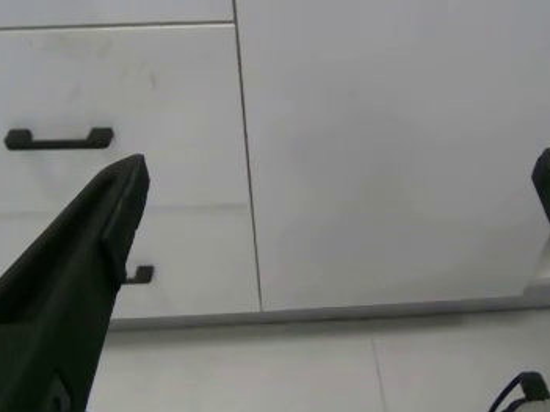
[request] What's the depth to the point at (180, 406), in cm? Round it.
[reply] 75
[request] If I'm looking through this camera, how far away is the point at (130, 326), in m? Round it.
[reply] 0.83
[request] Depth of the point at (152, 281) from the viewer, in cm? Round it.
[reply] 69
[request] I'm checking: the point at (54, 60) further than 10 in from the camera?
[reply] yes
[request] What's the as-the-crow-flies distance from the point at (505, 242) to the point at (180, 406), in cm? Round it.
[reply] 51
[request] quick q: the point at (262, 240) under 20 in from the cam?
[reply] no
